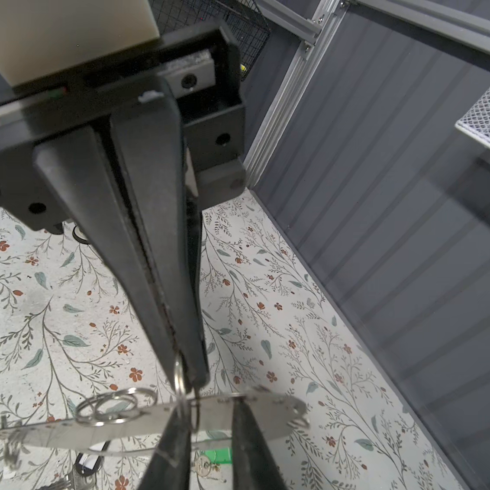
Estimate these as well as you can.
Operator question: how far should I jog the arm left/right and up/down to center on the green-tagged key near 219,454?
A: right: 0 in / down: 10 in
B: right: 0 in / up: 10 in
A: right: 0 in / down: 10 in
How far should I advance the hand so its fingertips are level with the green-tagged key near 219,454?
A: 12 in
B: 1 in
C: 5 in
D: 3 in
C: 5 in
